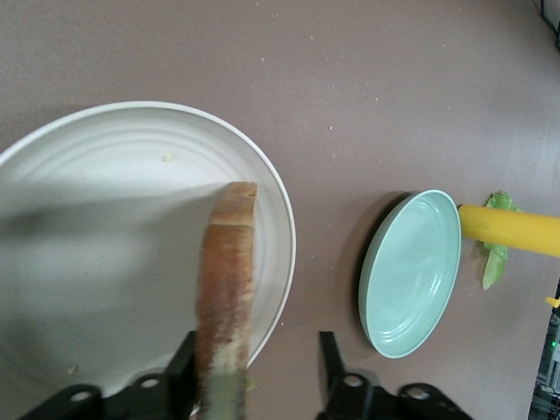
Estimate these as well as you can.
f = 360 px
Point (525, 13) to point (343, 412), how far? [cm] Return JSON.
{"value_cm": 68.2}

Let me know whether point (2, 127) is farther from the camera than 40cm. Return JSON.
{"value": false}

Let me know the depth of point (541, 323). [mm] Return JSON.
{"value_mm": 1012}

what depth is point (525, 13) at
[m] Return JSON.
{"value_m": 0.546}

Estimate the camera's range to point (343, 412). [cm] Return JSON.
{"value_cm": 9.3}

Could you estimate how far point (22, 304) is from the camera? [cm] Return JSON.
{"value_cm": 17.9}

